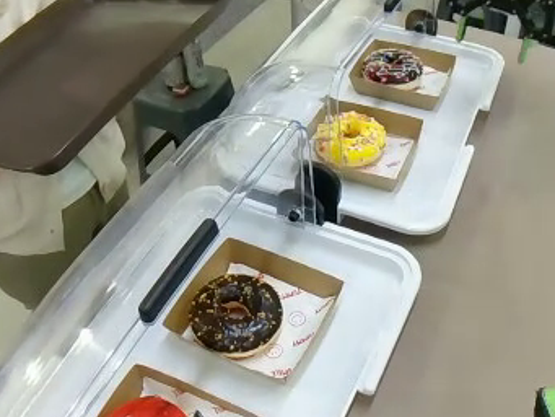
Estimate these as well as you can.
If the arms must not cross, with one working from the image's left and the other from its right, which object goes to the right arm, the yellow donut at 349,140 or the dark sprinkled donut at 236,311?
the yellow donut
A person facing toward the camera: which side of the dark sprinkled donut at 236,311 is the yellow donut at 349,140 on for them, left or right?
left
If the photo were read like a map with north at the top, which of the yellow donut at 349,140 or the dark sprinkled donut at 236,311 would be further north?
the yellow donut
